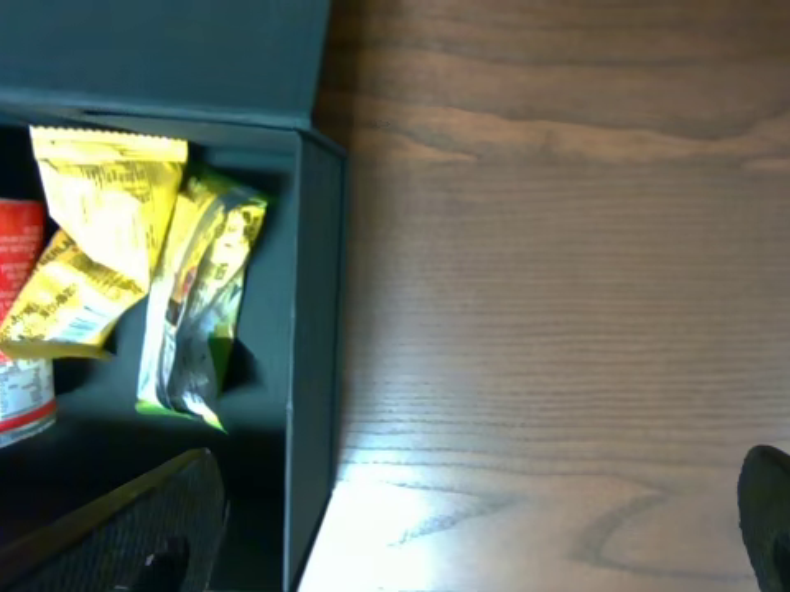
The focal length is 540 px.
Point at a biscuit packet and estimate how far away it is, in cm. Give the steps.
Location: (219, 211)
Edge pixels: (176, 415), (222, 177)
Apparent size = √((222 - 176)² + (415 - 177)²) = 242 px
Actual size ≈ 11.0 cm
Depth = focal length · actual size / apparent size = 540 · 11.0 / 242 = 24.5 cm
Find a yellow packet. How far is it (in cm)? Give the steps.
Location: (76, 296)
Edge pixels: (43, 358), (99, 263)
Apparent size = √((99 - 43)² + (358 - 263)²) = 110 px
Actual size ≈ 4.6 cm
Depth = focal length · actual size / apparent size = 540 · 4.6 / 110 = 22.6 cm
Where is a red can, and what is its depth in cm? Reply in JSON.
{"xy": [4, 408], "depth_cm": 21.4}
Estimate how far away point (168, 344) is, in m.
0.226
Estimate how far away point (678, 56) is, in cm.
26.2
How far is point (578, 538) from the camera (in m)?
0.299
